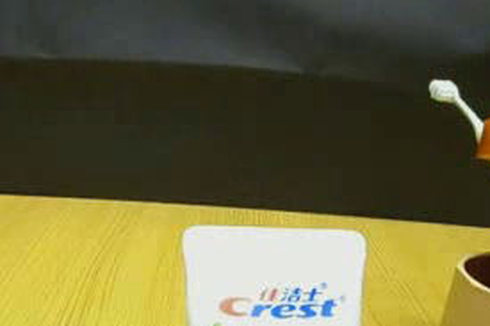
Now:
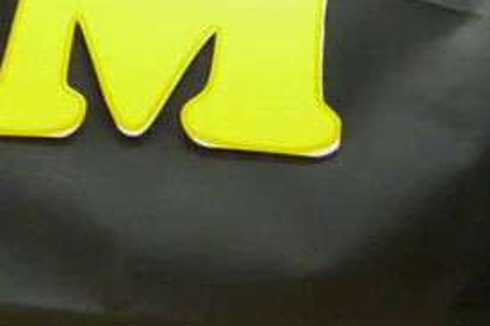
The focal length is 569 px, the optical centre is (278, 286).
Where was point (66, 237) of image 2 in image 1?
[270, 19]
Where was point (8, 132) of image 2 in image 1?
out of view
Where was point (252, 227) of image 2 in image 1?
[423, 21]
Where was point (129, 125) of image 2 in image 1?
out of view
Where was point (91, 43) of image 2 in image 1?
out of view
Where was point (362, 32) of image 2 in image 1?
out of view
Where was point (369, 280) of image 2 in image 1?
out of view
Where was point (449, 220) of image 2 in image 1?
out of view
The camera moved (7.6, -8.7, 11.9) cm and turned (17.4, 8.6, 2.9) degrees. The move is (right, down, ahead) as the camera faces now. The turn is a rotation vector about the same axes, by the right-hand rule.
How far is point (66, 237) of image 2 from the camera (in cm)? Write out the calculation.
In image 1: (270, 19)
Lens distortion: too large to triangulate
Depth ≈ 45.4 cm
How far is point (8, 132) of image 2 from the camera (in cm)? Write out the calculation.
In image 1: out of view, so can't triangulate
Depth ≈ 43.7 cm
